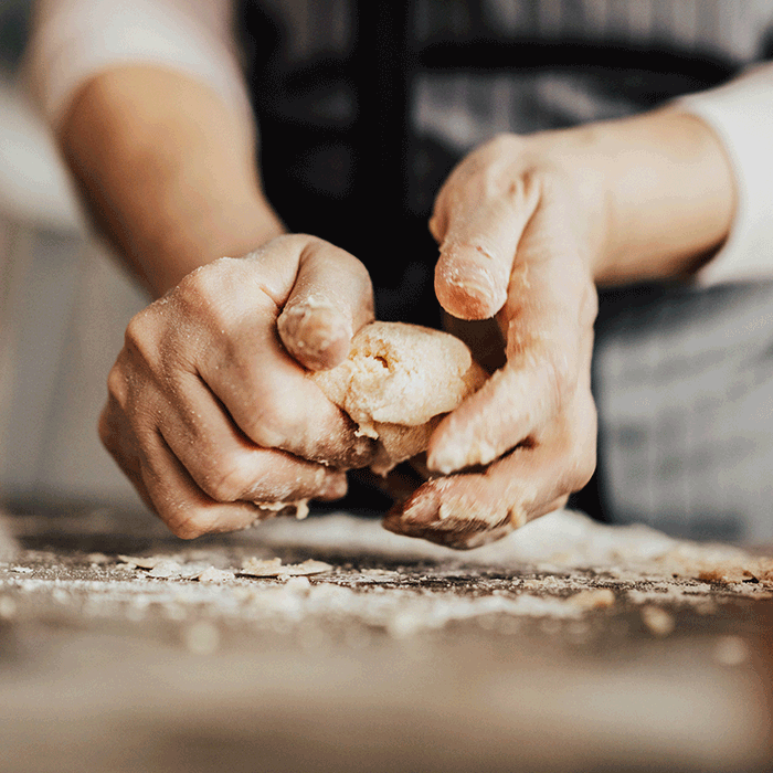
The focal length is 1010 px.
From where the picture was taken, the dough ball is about 0.311 m away.
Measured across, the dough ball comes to 0.042 m.
